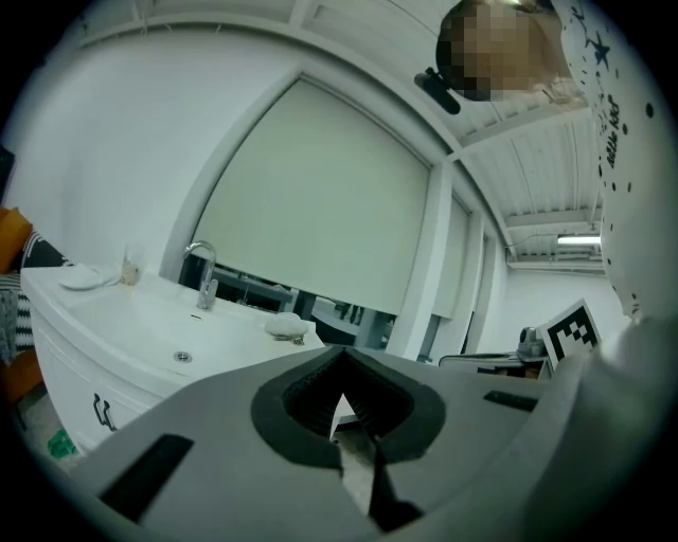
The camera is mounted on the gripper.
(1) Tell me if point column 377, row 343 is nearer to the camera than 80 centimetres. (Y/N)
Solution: N
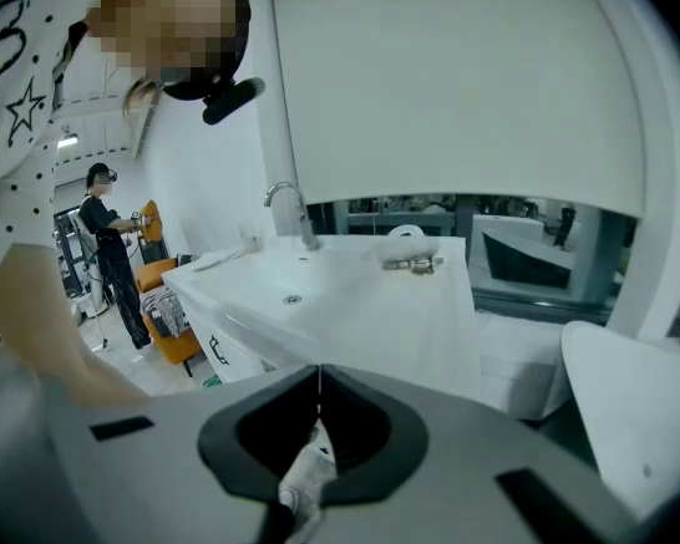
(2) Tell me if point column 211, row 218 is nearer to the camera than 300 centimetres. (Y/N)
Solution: Y
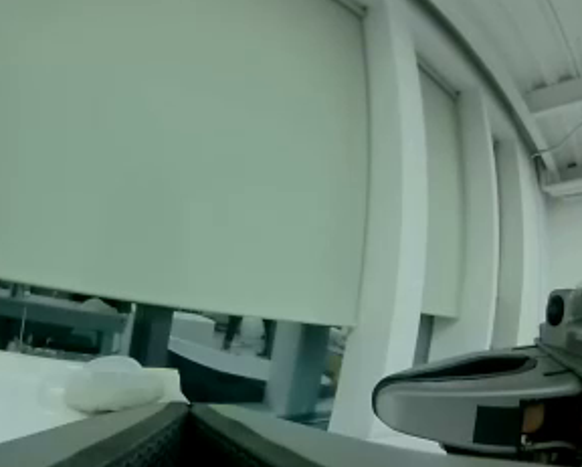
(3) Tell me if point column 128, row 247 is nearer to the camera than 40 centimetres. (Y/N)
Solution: N
